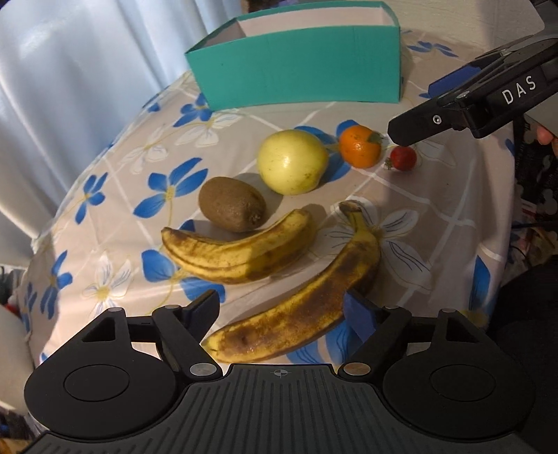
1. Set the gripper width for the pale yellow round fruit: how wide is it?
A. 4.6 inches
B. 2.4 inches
B. 2.4 inches
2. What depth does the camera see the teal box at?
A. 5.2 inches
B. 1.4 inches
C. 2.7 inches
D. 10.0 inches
D. 10.0 inches
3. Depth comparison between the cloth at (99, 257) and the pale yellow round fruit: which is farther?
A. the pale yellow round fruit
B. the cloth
B. the cloth
